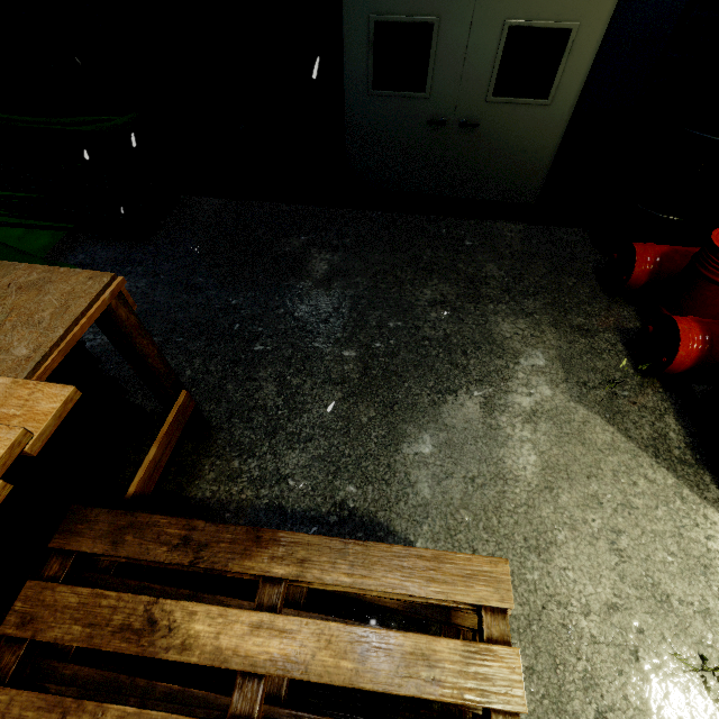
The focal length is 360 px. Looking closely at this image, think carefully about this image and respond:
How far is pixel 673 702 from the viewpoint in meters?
2.19

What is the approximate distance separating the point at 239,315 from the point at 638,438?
4248 mm

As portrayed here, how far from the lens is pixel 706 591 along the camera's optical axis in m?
2.55

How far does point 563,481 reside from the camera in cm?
303

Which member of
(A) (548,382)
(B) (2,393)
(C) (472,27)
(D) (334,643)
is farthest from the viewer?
(C) (472,27)

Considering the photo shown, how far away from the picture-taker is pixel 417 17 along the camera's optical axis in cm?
418

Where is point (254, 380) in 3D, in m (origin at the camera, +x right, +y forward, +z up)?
(-1.07, 3.65, -0.21)

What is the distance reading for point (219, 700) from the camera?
4.57 feet

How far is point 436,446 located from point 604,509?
54.8 inches

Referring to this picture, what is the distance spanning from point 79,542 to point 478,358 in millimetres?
3463

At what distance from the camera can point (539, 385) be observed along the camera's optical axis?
11.9 ft

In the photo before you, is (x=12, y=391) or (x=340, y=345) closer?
(x=12, y=391)

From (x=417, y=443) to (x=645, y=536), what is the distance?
1.85 meters

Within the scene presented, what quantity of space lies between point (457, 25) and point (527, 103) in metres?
1.28

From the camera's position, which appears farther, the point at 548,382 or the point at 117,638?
the point at 548,382

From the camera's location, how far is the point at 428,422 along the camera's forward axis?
11.0 feet

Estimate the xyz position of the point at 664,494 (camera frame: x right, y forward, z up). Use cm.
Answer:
(252, 296, -112)

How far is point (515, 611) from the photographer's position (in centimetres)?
247

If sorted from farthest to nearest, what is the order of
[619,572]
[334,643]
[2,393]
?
1. [619,572]
2. [2,393]
3. [334,643]

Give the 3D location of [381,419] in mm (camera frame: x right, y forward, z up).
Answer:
(206, 3381, -565)

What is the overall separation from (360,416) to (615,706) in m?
2.51

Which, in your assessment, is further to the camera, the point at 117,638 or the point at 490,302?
the point at 490,302

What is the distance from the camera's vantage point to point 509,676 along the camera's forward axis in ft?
4.18
